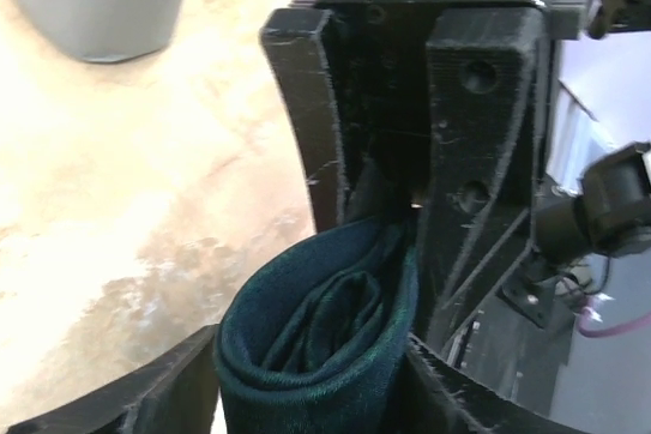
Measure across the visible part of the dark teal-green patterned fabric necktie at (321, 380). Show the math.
True size: about 4.0 cm
Edge pixels: (219, 380), (395, 380)
Apparent size = 395 - 219 = 176 px
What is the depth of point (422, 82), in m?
0.13
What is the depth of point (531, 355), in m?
0.46
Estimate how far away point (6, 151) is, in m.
0.28
